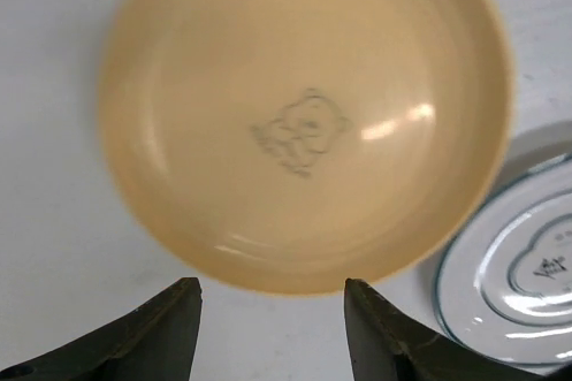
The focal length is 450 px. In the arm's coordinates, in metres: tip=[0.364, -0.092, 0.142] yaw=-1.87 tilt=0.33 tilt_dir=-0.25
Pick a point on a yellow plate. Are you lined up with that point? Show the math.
Yellow plate: pixel (306, 117)
Spot straight below the gripper: (278, 158)
Offset right in the picture ≈ 0.015 m
Offset up in the picture ≈ 0.022 m
Picture right, in the arm's axes = (cos(yaw), sin(yaw)) = (cos(-1.87), sin(-1.87)) = (-0.295, -0.956)
Picture up, in the arm's axes = (-sin(yaw), cos(yaw)) = (0.956, -0.295)
Move = offset right · picture right + offset up · picture up = 0.015 · (-0.295, -0.956) + 0.022 · (0.956, -0.295) = (0.017, -0.021) m
Target = tip + move = (0.364, -0.092) + (0.017, -0.021) = (0.381, -0.113) m
Length of the move = √(0.017² + (-0.021)²) = 0.027 m
Lined up (within 0.02 m)? 0.027 ≥ 0.02, so no
